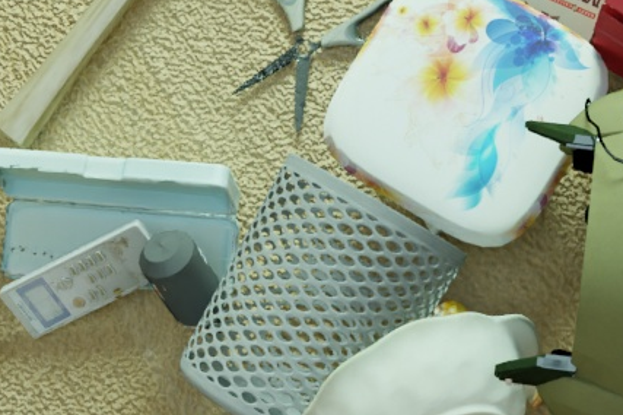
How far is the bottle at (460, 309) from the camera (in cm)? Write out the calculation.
Edges: (441, 300), (542, 401)
Real size ≈ 11.1 cm
Apparent size = sqrt((542 - 441)^2 + (401 - 300)^2) = 143 px
Focal length ≈ 1340 px
Distance from the camera = focal length * real size / apparent size = 1340 * 11.1 / 143 = 104.0 cm
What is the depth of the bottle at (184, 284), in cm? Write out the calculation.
Edges: (152, 235), (206, 309)
Real size ≈ 7.2 cm
Apparent size = sqrt((206 - 152)^2 + (309 - 235)^2) = 92 px
Distance from the camera = focal length * real size / apparent size = 1340 * 7.2 / 92 = 104.9 cm
